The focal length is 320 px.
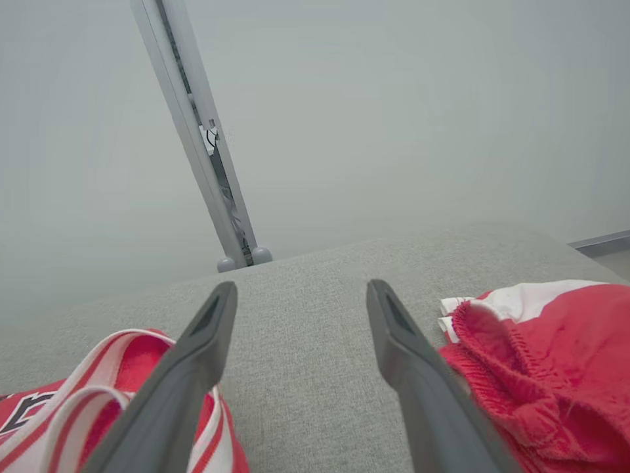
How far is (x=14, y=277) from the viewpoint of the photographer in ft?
2.026

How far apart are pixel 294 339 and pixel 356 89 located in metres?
0.479

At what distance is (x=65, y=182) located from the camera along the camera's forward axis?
22.24 inches

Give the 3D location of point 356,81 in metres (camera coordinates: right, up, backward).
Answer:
(0.070, 0.262, -0.576)

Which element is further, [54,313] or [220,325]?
[54,313]

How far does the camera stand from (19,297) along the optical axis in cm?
63.5

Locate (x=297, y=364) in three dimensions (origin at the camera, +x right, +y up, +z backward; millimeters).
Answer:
(-13, -92, -224)

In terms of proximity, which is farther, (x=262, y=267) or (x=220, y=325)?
(x=262, y=267)

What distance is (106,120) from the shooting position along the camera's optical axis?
538 mm

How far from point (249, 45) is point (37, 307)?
0.686 m

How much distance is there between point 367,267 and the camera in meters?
0.336

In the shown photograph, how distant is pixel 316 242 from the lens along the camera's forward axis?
2.316 feet

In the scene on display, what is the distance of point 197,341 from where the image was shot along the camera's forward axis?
0.076 m

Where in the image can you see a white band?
[531,301]

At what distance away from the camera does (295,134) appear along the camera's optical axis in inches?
23.63

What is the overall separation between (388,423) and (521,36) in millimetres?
672

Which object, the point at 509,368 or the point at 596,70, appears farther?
the point at 596,70

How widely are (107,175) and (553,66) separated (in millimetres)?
822
